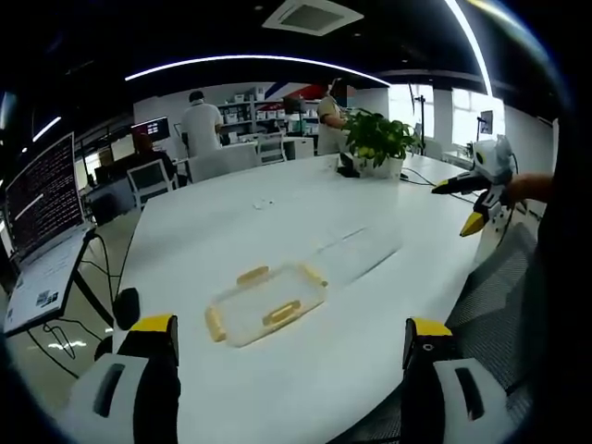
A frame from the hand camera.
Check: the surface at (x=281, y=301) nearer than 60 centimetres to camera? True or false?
true
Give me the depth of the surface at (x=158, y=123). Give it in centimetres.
226.0 centimetres
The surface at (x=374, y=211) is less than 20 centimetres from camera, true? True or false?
false
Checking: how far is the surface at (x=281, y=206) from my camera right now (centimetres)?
61.2 centimetres
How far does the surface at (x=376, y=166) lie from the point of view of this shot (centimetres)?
82.3 centimetres
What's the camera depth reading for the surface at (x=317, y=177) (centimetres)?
88.2 centimetres
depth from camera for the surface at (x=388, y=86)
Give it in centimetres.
469.2 centimetres
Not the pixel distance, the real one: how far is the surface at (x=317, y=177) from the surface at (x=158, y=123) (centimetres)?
303.6 centimetres
